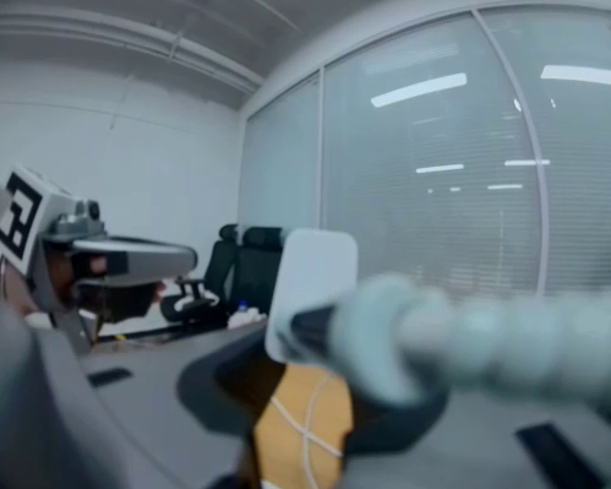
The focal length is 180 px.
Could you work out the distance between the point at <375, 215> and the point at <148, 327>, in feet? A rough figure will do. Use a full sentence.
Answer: distance from the point at <375, 215> to the point at <148, 327> is roughly 7 ft
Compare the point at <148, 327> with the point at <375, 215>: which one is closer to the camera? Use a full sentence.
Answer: Of the point at <375, 215> and the point at <148, 327>, the one nearer the lens is the point at <375, 215>.
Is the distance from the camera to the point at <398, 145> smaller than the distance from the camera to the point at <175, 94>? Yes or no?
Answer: Yes
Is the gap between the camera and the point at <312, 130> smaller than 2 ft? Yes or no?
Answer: No
